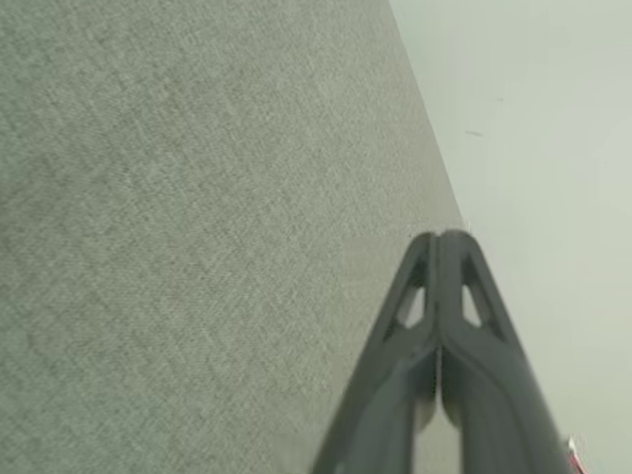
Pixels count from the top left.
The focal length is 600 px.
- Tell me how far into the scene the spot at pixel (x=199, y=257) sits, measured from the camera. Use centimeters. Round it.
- From where the picture was taken, the spot at pixel (x=199, y=257) is about 20 centimetres away.
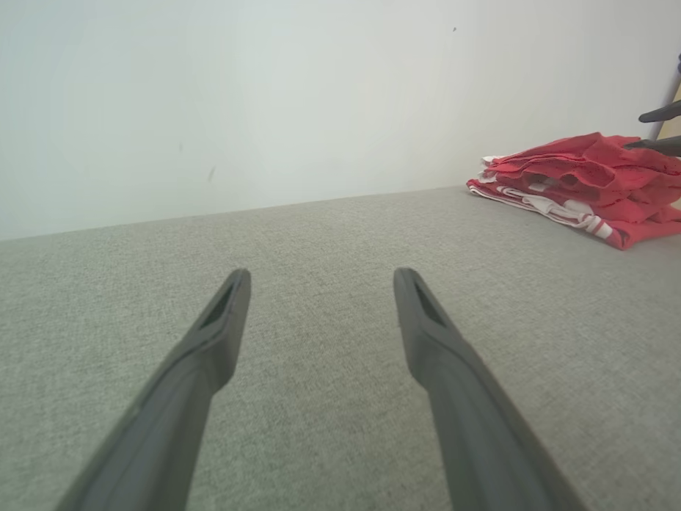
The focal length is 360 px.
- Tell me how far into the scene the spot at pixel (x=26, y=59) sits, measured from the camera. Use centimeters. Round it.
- From where the picture was taken, the spot at pixel (x=26, y=59) is about 32 centimetres away.
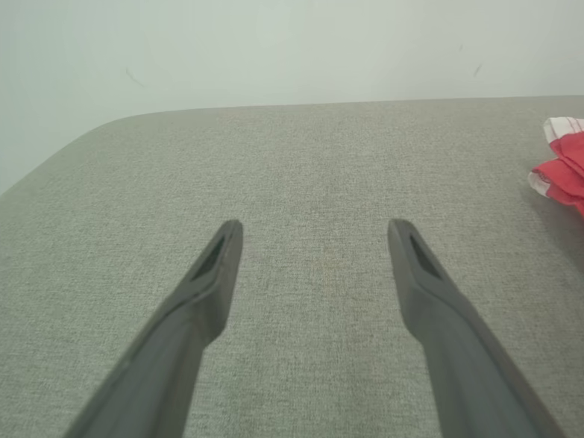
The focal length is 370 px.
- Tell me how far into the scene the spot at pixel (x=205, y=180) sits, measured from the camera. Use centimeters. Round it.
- From where the picture was taken, the spot at pixel (x=205, y=180) is about 33 centimetres away.
